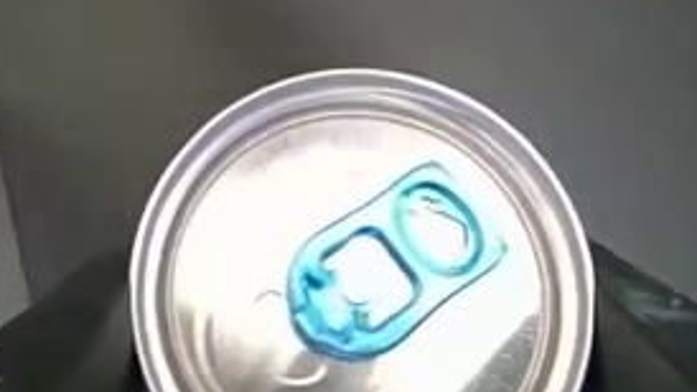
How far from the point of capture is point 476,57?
26.4 centimetres

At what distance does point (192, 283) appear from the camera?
0.093 meters

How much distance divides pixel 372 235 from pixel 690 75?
20.0 centimetres

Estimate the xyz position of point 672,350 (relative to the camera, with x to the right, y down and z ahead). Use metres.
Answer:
(0.029, 0.014, 0.082)

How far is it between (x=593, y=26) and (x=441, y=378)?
0.656ft

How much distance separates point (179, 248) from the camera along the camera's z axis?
9.3 centimetres

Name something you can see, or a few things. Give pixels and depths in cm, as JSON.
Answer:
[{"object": "upright blue-and-silver can", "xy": [362, 296], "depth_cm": 9.4}]

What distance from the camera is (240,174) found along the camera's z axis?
0.097 metres

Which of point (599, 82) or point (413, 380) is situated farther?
point (599, 82)

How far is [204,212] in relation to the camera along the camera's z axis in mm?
95

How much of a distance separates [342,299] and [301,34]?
0.599 feet

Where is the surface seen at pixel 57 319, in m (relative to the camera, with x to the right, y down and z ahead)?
(-0.029, 0.012, 0.079)

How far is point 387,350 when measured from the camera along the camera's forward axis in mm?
92

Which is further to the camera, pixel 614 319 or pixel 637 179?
pixel 637 179

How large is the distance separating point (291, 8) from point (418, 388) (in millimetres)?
193

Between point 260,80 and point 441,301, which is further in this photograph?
point 260,80

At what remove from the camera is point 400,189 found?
9.7 cm

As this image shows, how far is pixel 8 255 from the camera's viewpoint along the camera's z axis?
0.245 m
